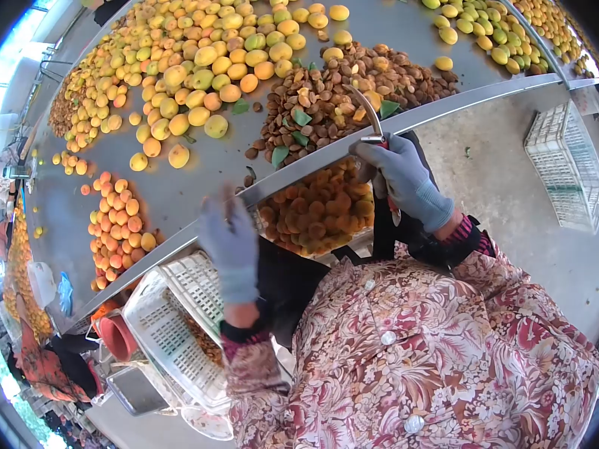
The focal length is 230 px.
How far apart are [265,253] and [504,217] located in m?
0.89

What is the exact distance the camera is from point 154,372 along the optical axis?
2.145ft

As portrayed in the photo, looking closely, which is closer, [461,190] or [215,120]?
[215,120]

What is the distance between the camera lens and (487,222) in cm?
64.7

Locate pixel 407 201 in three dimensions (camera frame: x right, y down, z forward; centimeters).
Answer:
(12.2, -2.8, 24.2)

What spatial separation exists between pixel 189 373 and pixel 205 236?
80.2cm

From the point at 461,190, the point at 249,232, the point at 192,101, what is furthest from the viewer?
the point at 461,190

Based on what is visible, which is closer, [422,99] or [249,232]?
[249,232]

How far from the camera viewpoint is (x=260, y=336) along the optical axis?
283 millimetres

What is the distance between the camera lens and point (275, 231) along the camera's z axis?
645 millimetres

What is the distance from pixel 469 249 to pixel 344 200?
0.34 meters

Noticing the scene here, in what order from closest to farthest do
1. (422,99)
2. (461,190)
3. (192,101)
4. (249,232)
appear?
(249,232) → (422,99) → (192,101) → (461,190)

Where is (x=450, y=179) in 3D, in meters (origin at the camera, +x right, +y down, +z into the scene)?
(0.530, -0.167, 0.679)

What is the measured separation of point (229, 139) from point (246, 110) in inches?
2.48

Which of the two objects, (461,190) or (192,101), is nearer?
(192,101)

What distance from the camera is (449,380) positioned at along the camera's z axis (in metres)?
0.11

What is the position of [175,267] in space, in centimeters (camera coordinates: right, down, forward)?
(-40.5, 13.5, 67.0)

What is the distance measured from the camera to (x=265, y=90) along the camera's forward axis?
1.299 ft

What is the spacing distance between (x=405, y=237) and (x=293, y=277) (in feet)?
0.75

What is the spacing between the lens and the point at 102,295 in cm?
45.7

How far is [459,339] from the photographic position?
0.464 feet

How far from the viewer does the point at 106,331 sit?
694mm

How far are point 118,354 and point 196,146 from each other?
3.482ft
